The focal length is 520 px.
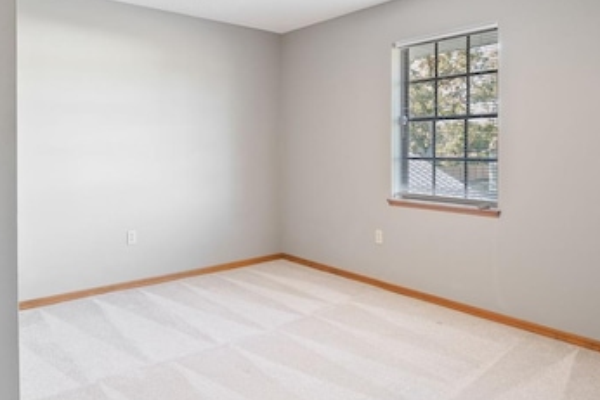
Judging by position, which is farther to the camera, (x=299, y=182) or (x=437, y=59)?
(x=299, y=182)

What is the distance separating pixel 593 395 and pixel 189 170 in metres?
3.57

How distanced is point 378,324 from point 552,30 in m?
2.28

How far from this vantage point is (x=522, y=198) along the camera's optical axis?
139 inches

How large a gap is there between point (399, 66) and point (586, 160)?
1.75 meters

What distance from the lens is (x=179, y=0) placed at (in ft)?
13.9

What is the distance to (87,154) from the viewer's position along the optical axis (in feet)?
14.0

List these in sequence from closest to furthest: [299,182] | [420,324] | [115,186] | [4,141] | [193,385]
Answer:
[4,141] → [193,385] → [420,324] → [115,186] → [299,182]

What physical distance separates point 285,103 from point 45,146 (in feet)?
7.92

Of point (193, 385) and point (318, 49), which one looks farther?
point (318, 49)

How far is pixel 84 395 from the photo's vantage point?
106 inches

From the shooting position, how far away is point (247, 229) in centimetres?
541

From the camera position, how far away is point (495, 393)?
2.70 m

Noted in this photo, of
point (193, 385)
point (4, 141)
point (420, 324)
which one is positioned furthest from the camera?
point (420, 324)

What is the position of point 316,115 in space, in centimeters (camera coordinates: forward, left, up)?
(510, -16, 86)

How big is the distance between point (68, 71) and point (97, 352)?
2.21 meters

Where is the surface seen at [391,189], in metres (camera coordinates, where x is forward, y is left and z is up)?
(4.46, -0.78, 0.11)

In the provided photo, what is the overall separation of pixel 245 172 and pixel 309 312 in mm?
1905

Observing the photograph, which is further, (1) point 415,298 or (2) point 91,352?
(1) point 415,298

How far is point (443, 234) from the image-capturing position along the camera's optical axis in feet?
13.3

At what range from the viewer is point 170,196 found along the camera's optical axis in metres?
4.81

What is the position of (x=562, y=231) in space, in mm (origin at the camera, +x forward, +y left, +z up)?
(3337, -1669, -184)

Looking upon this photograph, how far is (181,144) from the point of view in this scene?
483cm
